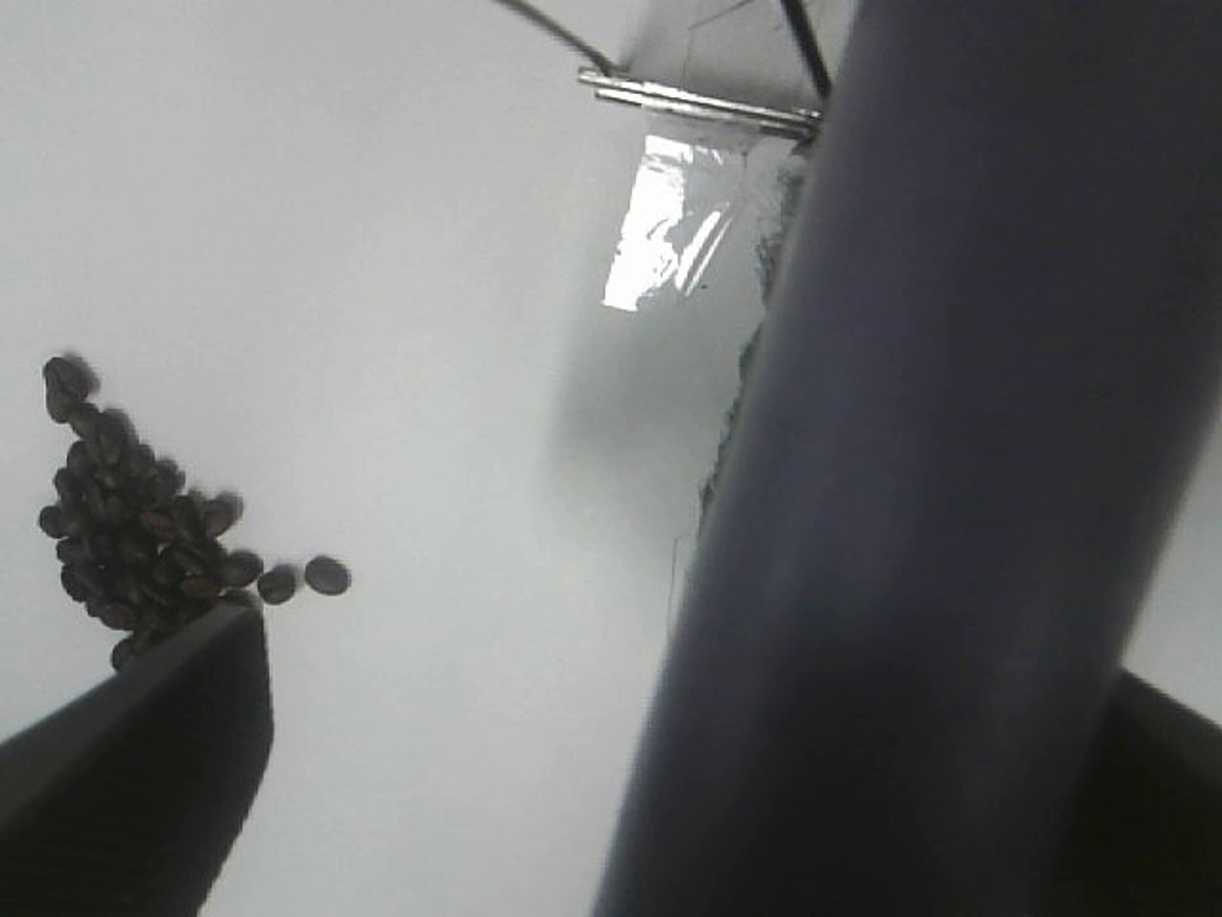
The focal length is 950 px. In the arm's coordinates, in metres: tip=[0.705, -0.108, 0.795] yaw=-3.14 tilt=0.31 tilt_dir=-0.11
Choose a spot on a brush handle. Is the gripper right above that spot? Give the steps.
Brush handle: at (917, 497)
Going straight down, the gripper lands at: (708, 485)
Gap right in the image ≈ 0.031 m
Gap up in the image ≈ 0.042 m
Image right, in the arm's axes = (cos(yaw), sin(yaw)) = (cos(-3.14), sin(-3.14)) = (-1.000, -0.002)
Image up, in the arm's axes = (-sin(yaw), cos(yaw)) = (0.002, -1.000)
Move = gap right · image right + gap up · image up = 0.031 · (-1.000, -0.002) + 0.042 · (0.002, -1.000) = (-0.031, -0.042) m
New position = tip + move = (0.705, -0.108) + (-0.031, -0.042) = (0.674, -0.150) m
Length of the move = √((-0.031)² + (-0.042)²) = 0.052 m
Lined up (within 0.02 m)? 0.052 ≥ 0.02, so no
